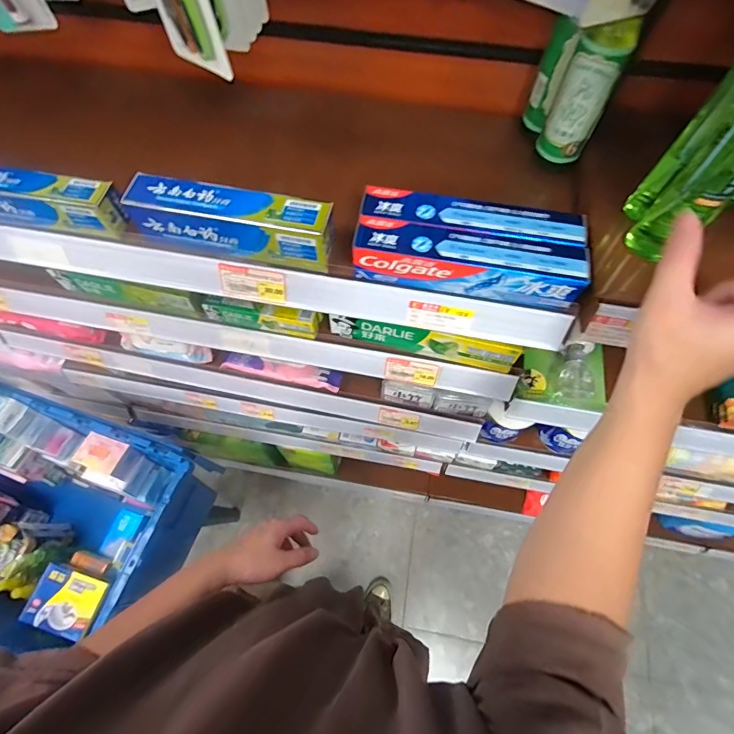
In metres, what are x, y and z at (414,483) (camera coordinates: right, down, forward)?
(0.174, 0.425, 1.517)

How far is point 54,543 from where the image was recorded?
1.06 m

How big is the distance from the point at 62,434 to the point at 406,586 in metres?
1.22

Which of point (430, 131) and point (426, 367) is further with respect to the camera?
point (430, 131)

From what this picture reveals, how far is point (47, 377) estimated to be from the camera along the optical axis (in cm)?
105.0

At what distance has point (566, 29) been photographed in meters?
0.39

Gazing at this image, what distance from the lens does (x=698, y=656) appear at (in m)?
1.53

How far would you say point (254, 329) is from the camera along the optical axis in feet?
1.85

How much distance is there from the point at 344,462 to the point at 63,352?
94.3 cm

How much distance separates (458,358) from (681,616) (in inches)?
69.85

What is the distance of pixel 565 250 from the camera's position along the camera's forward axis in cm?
37.0

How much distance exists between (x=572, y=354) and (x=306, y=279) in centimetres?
41.1

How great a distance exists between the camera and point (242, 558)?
0.52 metres

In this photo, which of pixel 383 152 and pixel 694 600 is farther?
pixel 694 600

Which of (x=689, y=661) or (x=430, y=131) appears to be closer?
(x=430, y=131)

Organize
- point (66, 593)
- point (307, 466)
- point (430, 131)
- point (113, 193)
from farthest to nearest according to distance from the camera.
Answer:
point (307, 466), point (66, 593), point (430, 131), point (113, 193)

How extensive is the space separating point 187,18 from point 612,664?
575mm

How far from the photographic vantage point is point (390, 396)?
0.69 meters

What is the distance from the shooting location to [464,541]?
1541 mm

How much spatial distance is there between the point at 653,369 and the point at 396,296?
225mm

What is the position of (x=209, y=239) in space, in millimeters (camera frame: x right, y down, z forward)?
(-152, -124, 399)

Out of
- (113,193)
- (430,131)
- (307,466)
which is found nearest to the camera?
(113,193)

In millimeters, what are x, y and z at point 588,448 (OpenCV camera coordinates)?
(186, 68, 350)
